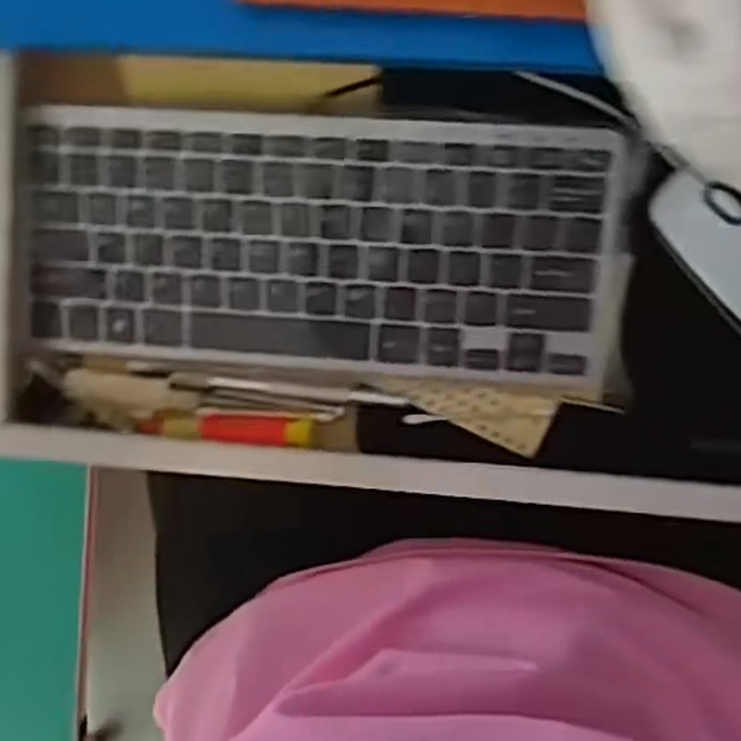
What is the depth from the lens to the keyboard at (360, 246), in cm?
44.6
